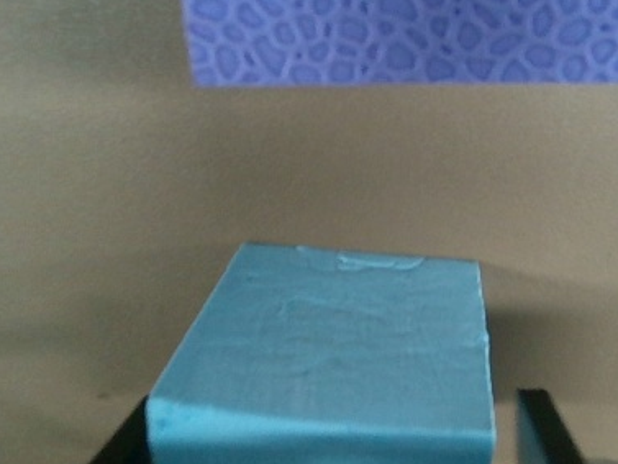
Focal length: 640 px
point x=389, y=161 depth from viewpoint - 0.15 meters
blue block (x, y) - x=322, y=418
